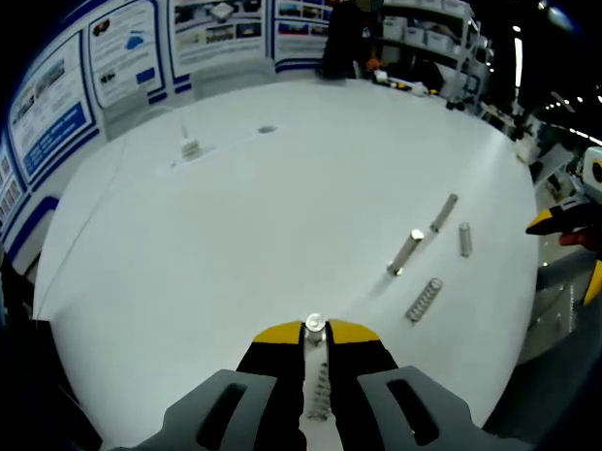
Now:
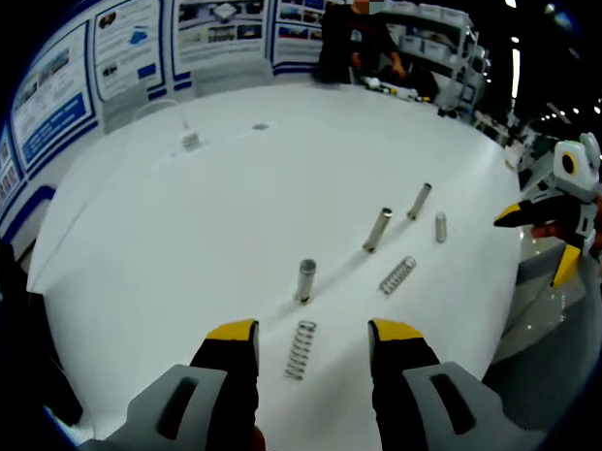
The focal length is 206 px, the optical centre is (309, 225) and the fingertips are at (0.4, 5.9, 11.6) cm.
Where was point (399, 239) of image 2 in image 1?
[424, 256]
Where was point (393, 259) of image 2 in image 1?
[418, 281]
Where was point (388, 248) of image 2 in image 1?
[412, 268]
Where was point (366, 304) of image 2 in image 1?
[392, 333]
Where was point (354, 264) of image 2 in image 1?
[379, 289]
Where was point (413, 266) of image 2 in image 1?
[440, 287]
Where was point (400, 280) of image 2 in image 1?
[427, 305]
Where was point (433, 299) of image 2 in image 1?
[459, 321]
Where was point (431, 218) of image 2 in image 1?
[455, 230]
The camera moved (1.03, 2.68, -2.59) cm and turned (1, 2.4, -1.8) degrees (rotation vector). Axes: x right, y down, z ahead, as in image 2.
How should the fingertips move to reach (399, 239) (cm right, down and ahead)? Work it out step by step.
Match in image 1: (424, 256)
Lens distortion: too large to triangulate
Estimated depth ≈ 24.4 cm
Right of the camera ≈ 11.5 cm
Down from the camera ≈ 1.7 cm
Offset = (right, down, depth) − fingertips = (11.5, 1.7, 24.4) − (0.4, 5.9, 11.6) = (11.1, -4.2, 12.8) cm
Between the fingers? no
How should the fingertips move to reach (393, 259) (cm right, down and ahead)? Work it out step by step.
Match in image 1: (418, 281)
Lens distortion: too large to triangulate
Estimated depth ≈ 22.2 cm
Right of the camera ≈ 9.6 cm
Down from the camera ≈ 3.9 cm
Offset = (right, down, depth) − fingertips = (9.6, 3.9, 22.2) − (0.4, 5.9, 11.6) = (9.2, -2.0, 10.6) cm
Between the fingers? no
